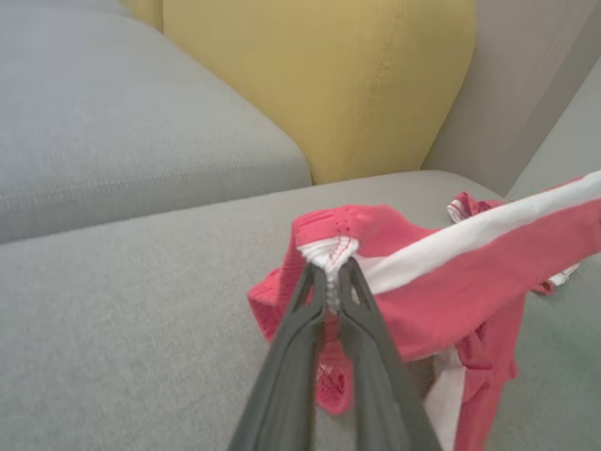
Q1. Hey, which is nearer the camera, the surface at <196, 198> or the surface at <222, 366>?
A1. The surface at <222, 366>.

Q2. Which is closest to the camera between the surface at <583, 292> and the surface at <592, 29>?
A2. The surface at <583, 292>.

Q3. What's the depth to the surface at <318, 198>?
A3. Approx. 42.4 cm.

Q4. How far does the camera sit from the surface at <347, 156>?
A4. Approx. 62.1 cm.

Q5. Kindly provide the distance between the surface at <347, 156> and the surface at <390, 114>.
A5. Approx. 11.4 cm.

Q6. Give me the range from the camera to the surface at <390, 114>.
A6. Approx. 57.7 cm.

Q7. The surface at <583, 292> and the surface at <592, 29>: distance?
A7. Approx. 51.9 cm.

